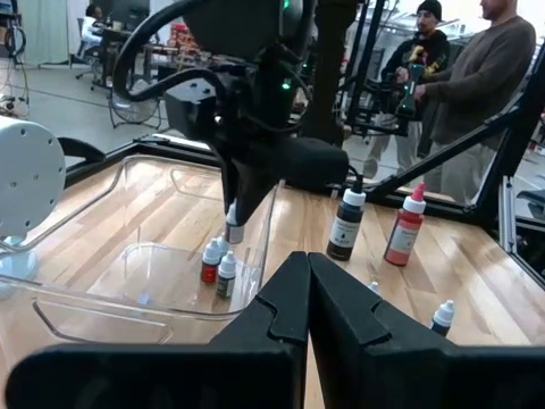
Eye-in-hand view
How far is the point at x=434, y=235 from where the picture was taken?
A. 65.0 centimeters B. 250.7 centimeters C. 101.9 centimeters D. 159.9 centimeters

A

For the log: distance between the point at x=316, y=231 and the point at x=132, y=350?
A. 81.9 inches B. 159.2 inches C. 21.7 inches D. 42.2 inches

C

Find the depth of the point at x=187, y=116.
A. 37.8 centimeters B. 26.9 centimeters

B

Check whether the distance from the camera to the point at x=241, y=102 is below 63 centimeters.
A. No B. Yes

B

